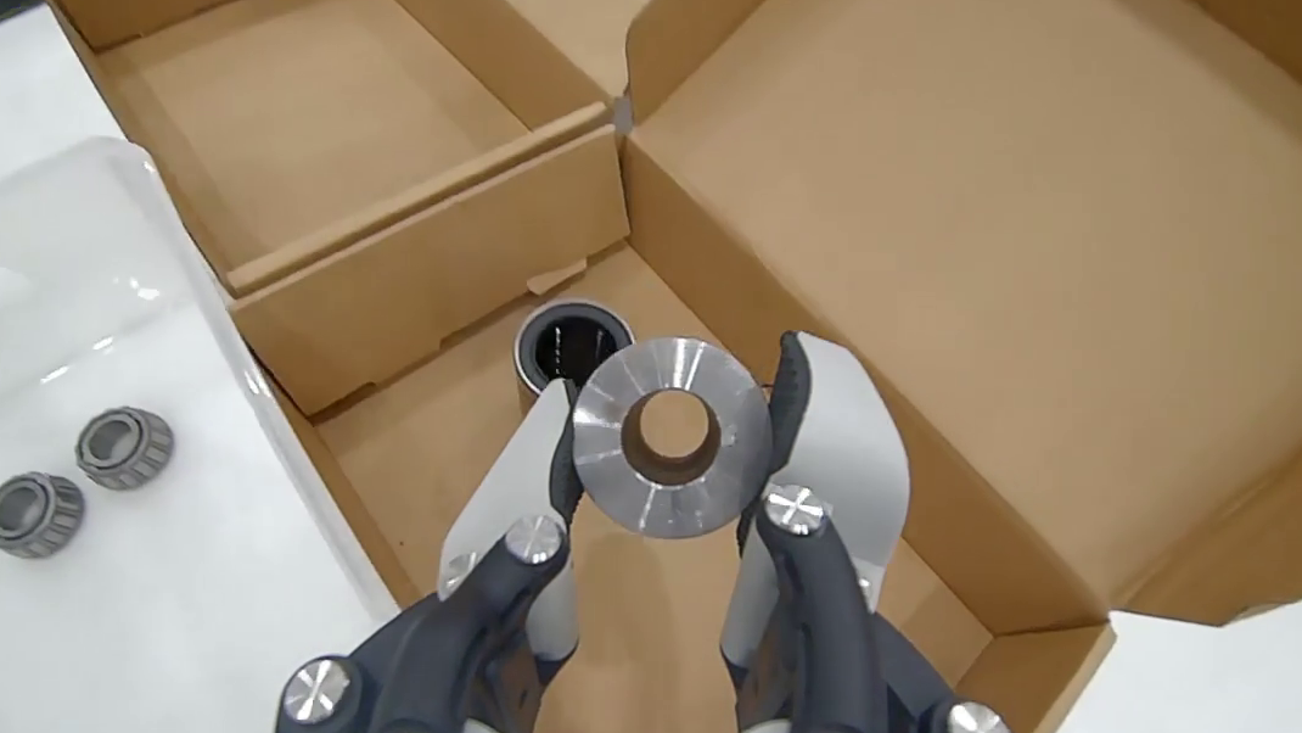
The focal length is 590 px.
the small silver bushing located at (x=124, y=446) physical width: 1.5 in
estimated depth of the small silver bushing located at (x=124, y=446): 10.7 in
